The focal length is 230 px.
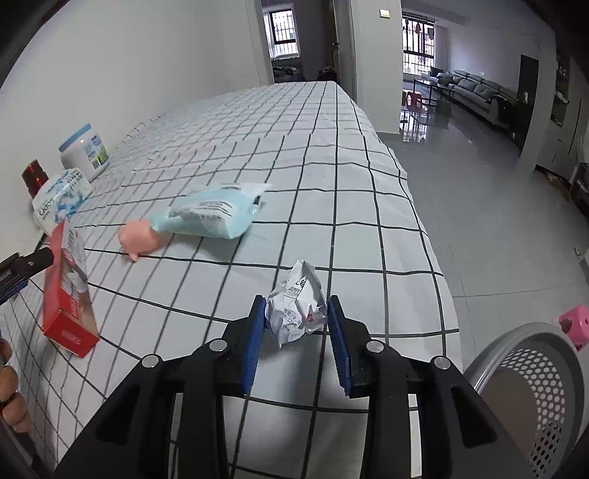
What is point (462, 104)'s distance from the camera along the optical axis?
298.7 centimetres

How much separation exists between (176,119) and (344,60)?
2187mm

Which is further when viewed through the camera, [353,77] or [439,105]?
[439,105]

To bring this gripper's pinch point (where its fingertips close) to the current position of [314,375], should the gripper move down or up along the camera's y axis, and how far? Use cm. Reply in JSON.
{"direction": "down", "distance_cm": 3.4}

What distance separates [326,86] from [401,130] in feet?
6.506

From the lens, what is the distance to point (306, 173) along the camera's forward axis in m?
0.242

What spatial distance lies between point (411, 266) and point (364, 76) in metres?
2.079

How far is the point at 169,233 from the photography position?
0.689 ft

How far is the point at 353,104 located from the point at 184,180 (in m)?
0.439

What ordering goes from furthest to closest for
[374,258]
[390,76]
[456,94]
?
[456,94]
[390,76]
[374,258]

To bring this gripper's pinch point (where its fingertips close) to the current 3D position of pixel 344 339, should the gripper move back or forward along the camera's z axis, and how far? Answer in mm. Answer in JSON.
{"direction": "back", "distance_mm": 48}

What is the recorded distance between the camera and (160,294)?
162 millimetres

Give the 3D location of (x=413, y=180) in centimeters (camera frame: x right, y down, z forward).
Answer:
(87.4, -52.6, 145.3)

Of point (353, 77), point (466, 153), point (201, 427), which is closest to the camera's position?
point (201, 427)

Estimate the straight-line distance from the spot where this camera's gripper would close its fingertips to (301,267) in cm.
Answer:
2.8

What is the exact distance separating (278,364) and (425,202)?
4.925 feet

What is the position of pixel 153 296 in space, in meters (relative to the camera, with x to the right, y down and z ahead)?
(-0.120, 0.037, 0.162)

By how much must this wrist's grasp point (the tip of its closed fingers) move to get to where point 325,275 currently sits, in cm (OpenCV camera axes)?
(2.1, -2.0, 2.9)

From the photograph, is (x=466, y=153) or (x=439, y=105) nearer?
(x=466, y=153)

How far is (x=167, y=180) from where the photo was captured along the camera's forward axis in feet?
0.956

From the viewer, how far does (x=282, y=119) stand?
391mm

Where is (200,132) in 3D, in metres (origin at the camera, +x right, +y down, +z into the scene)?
(-0.209, -0.262, 0.419)

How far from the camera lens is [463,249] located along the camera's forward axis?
1.027 meters

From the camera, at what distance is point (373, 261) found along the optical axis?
0.527ft

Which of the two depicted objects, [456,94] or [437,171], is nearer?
[437,171]

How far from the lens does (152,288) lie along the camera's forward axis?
0.167m

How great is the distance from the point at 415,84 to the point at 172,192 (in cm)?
515.6
